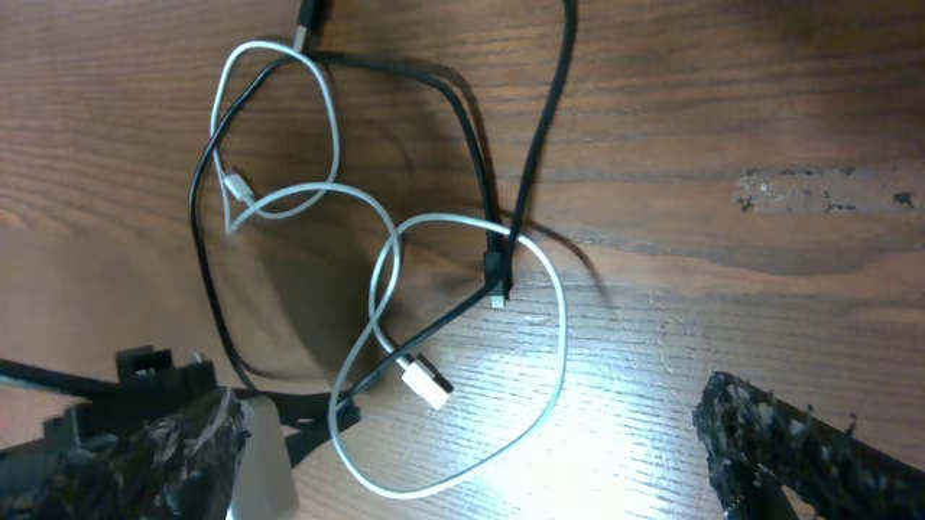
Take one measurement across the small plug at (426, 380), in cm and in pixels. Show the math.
Physical size ≈ 3.1 cm
Edge pixels: (404, 360), (447, 399)
Size in pixels = √((447 − 404)² + (399 − 360)²) = 58 px
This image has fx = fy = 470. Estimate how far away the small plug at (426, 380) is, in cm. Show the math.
Depth = focal length × physical size ÷ size in pixels = 470 × 3.1 ÷ 58 = 25.1 cm
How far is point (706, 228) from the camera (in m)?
0.18
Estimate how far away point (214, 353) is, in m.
0.33
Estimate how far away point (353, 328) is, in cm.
27.2
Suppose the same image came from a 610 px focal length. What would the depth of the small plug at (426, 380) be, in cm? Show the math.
Depth = focal length × physical size ÷ size in pixels = 610 × 3.1 ÷ 58 = 32.6 cm
